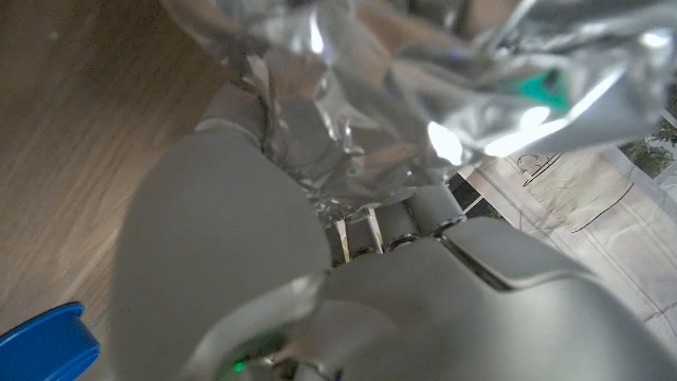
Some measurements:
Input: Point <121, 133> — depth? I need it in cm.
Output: 12.1 cm
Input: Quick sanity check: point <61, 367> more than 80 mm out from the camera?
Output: Yes
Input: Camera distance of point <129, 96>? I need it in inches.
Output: 4.3 in
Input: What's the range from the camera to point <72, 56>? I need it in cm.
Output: 8.2 cm
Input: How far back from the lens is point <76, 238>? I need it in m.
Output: 0.154 m
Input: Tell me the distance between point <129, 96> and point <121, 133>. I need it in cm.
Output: 2.3 cm
